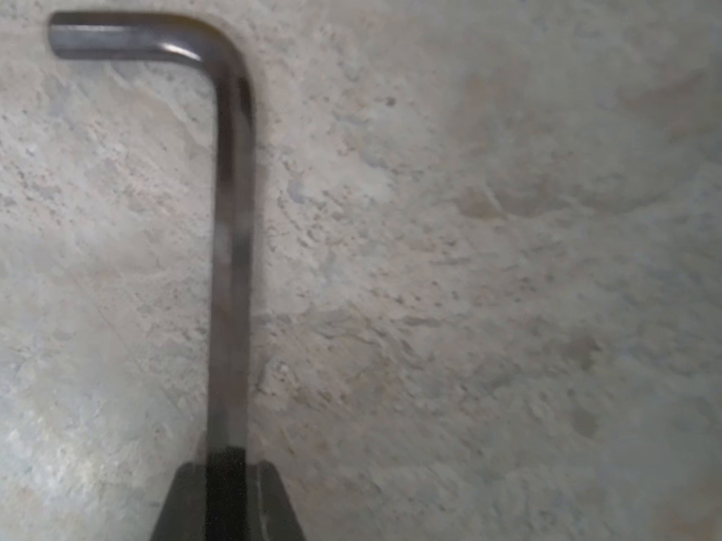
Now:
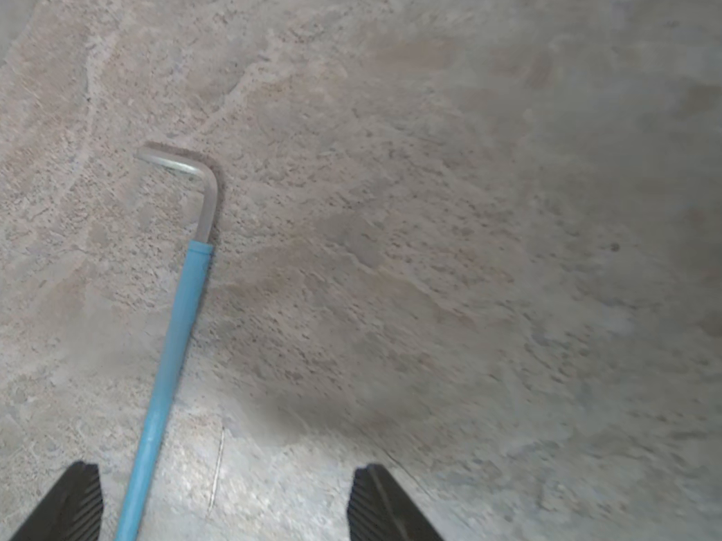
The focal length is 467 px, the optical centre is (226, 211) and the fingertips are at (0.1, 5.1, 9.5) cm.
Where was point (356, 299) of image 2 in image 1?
[99, 116]
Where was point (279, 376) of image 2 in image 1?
out of view
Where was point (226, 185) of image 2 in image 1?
out of view
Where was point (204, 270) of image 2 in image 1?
out of view
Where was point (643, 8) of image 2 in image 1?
out of view
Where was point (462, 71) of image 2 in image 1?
out of view
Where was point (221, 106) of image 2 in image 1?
out of view
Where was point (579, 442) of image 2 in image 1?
[312, 318]
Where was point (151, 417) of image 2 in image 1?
out of view
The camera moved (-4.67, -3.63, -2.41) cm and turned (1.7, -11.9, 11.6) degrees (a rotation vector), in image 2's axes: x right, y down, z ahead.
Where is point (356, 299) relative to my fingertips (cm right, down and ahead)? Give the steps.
Match in image 1: (99, 116)
Lens distortion: small
Without the rotation = (99, 116) rotated by (-1.7, 11.9, -11.6) degrees = (184, 150)
Disparity in x = 184 - 356 = -172 px
Pixels from centre = 184 - 226 = -42 px
Depth = (focal length * move right - pixels from centre * move ahead) / disparity = (467 * (-4.67) - (-42) * (-2.41)) / (-172) = (-2180.89 - 101.22) / (-172) = -2282.11 / (-172) = 13.3 cm
Right of the camera ~ 3.7 cm
Down from the camera ~ 2.3 cm
From the fingertips = (right, down, depth) - fingertips = (3.7, 2.3, 13.3) - (0.1, 5.1, 9.5) = (3.6, -2.8, 3.8) cm
Is that point where the fingertips would close? no
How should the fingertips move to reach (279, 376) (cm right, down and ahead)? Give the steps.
Match in image 1: out of view, so can't triangulate
Depth ~ 13.9 cm
Right of the camera ~ 1.6 cm
Down from the camera ~ 4.6 cm
From the fingertips = (right, down, depth) - fingertips = (1.6, 4.6, 13.9) - (0.1, 5.1, 9.5) = (1.5, -0.5, 4.4) cm
Is that point where the fingertips would close? no
